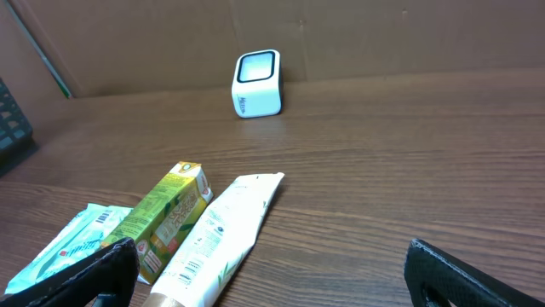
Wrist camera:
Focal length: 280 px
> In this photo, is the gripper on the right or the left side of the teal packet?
right
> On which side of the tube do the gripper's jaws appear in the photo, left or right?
right
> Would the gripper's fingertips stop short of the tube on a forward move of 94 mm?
Yep.
